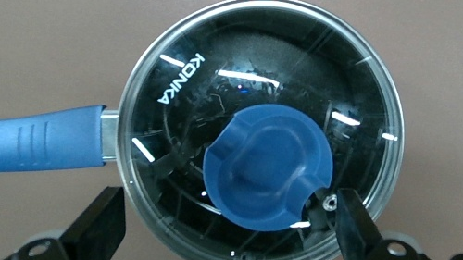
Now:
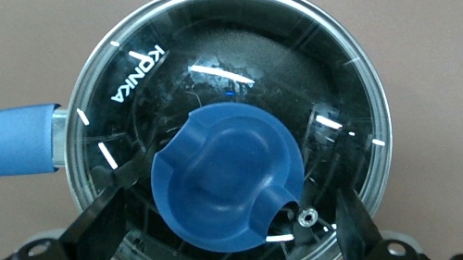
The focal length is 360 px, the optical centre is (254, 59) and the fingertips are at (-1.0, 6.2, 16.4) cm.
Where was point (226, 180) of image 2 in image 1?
[264, 170]
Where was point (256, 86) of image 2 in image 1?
[286, 88]
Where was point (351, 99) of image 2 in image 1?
[367, 98]
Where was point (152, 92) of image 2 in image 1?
[194, 95]
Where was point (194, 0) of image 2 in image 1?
[229, 12]
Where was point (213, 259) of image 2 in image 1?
[237, 242]
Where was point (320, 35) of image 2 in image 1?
[340, 42]
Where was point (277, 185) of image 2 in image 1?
[309, 174]
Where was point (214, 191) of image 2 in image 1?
[254, 180]
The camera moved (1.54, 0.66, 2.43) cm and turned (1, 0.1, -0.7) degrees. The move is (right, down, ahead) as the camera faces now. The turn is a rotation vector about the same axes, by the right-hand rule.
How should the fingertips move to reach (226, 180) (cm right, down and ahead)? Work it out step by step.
In image 1: (264, 170)
Lens distortion: small
Corrected for the turn = (264, 170) rotated by (-1, -0.1, 0.7) degrees = (262, 177)
Shift in x = 262 - 226 = 36 px
Pixels from centre = 262 - 254 = 8 px
Depth = (focal length * move right - pixels from centre * move ahead) / shift = (360 * 1.54 - 8 * 2.43) / 36 = (554.4 - 19.44) / 36 = 534.96 / 36 = 14.9 cm
Right of the camera = (x - centre x) * depth / focal length = (226 - 254) * 14.9 / 360 = -1.2 cm
Down from the camera = (y - centre y) * depth / focal length = (180 - 59) * 14.9 / 360 = 5.0 cm
From the fingertips = (right, down, depth) - fingertips = (-1.2, 5.0, 14.9) - (-1.0, 6.2, 16.4) = (-0.2, -1.2, -1.5) cm
Between the fingers? maybe
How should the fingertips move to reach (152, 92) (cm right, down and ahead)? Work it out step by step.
In image 1: (194, 95)
Lens distortion: small
Corrected for the turn = (194, 95) rotated by (-1, -0.1, 0.7) degrees = (193, 101)
Shift in x = 193 - 152 = 41 px
Pixels from centre = 193 - 254 = -61 px
Depth = (focal length * move right - pixels from centre * move ahead) / shift = (360 * 1.54 - (-61) * 2.43) / 41 = (554.4 - (-148.23)) / 41 = 702.63 / 41 = 17.1 cm
Right of the camera = (x - centre x) * depth / focal length = (152 - 254) * 17.1 / 360 = -4.8 cm
Down from the camera = (y - centre y) * depth / focal length = (92 - 59) * 17.1 / 360 = 1.6 cm
From the fingertips = (right, down, depth) - fingertips = (-4.8, 1.6, 17.1) - (-1.0, 6.2, 16.4) = (-3.8, -4.6, 0.7) cm
Between the fingers? no
